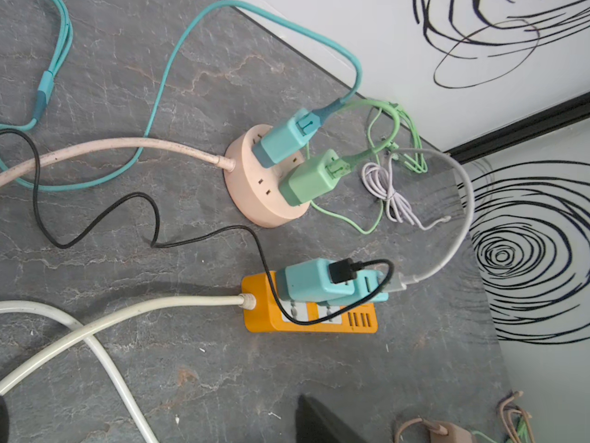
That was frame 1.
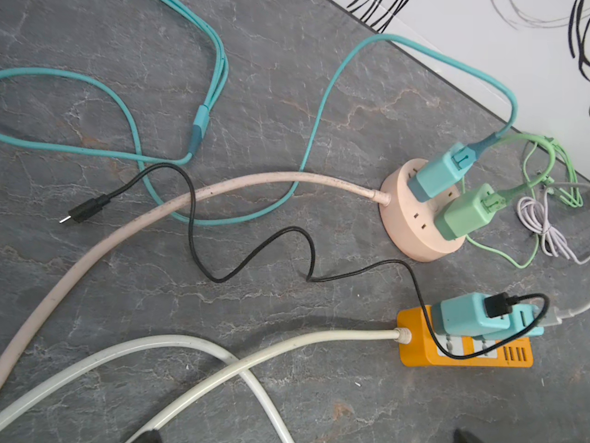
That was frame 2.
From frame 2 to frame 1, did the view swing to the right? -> yes
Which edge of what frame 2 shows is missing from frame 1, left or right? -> left
